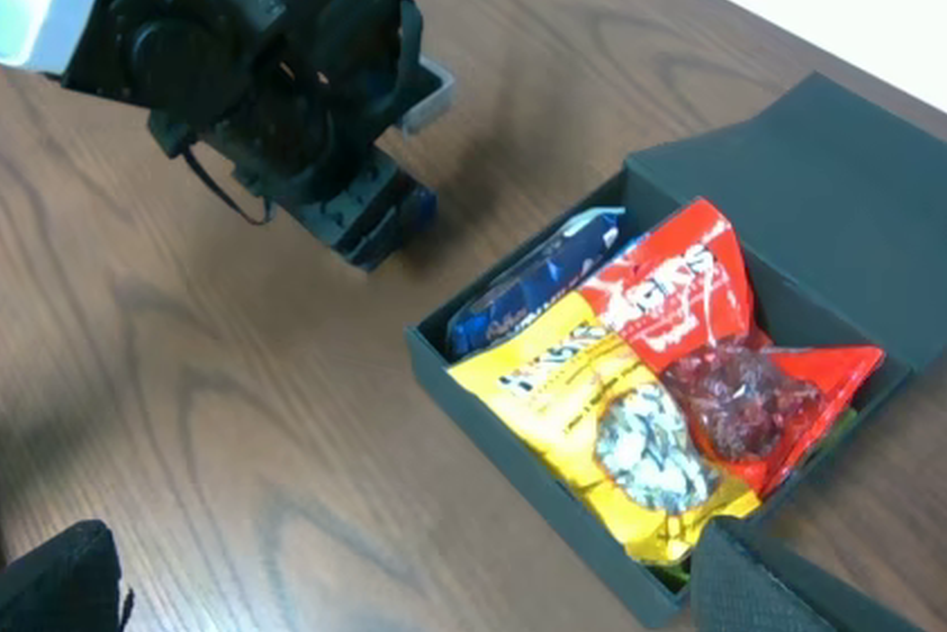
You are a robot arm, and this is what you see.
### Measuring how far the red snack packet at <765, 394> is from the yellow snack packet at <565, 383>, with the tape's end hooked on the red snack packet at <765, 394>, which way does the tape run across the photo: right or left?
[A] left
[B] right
A

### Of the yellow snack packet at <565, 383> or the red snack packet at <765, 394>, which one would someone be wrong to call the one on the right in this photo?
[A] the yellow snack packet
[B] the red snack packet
A

